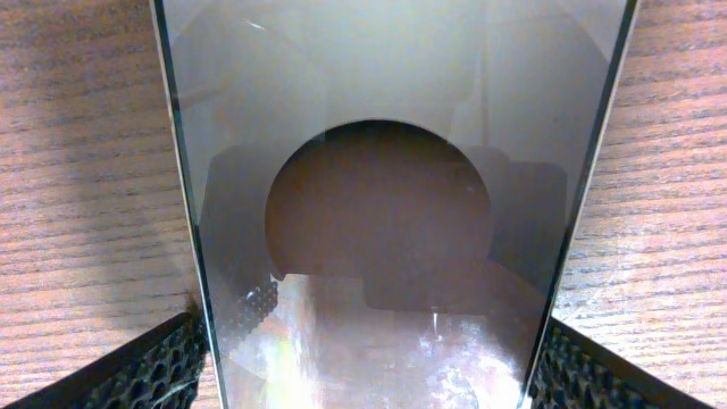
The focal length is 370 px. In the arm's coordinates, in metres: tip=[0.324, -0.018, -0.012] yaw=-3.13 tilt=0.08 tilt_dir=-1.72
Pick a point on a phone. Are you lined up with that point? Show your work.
Phone: pixel (390, 123)
Where the gripper would land: (362, 335)
Error right in the picture ≈ 0.005 m
Error up in the picture ≈ 0.056 m
Picture right, in the arm's axes = (cos(yaw), sin(yaw)) = (cos(-3.13), sin(-3.13)) = (-1.000, -0.012)
Picture up, in the arm's axes = (-sin(yaw), cos(yaw)) = (0.012, -1.000)
Move = error right · picture right + error up · picture up = 0.005 · (-1.000, -0.012) + 0.056 · (0.012, -1.000) = (-0.004, -0.056) m
New position = tip + move = (0.324, -0.018) + (-0.004, -0.056) = (0.320, -0.074) m
Length of the move = √((-0.004)² + (-0.056)²) = 0.056 m
Lined up (within 0.02 m)? 0.056 ≥ 0.02, so no
